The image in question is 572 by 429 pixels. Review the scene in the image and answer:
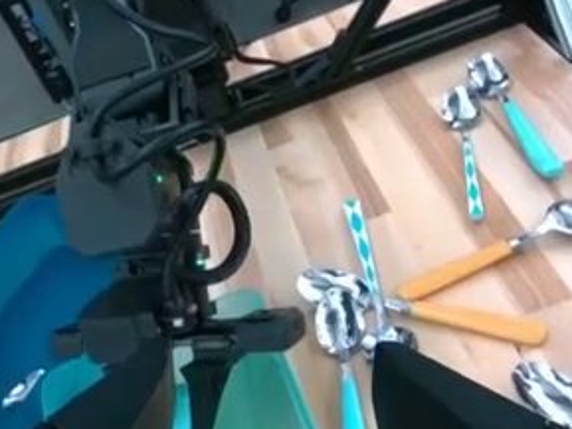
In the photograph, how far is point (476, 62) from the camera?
708mm

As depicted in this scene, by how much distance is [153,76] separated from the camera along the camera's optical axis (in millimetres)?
400

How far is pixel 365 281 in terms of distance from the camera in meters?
0.554

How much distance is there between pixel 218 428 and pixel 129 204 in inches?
8.43

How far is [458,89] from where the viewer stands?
0.680m

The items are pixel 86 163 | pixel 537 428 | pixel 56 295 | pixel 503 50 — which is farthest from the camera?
pixel 503 50

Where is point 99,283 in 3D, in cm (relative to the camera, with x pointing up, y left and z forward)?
(-7.1, 19.1, 63.8)

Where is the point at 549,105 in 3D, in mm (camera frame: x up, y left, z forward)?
(104, -252, 660)

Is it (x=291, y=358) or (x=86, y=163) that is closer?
(x=86, y=163)

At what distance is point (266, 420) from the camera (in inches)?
19.01

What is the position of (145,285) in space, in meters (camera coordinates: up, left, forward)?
(-0.046, 0.091, 0.403)

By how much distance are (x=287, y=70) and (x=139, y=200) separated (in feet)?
1.542

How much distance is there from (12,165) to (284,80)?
1.246 feet

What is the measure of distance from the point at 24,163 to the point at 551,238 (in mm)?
628

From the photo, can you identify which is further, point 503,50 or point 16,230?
point 503,50

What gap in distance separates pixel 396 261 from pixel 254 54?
0.426 meters

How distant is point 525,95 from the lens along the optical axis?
680mm

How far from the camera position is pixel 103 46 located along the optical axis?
1.368 feet

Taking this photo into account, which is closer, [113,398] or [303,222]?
[113,398]

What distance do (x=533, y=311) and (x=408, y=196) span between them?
166 millimetres

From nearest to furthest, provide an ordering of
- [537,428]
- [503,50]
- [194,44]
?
[537,428] → [194,44] → [503,50]

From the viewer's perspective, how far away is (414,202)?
610 millimetres

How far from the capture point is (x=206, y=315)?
431 millimetres
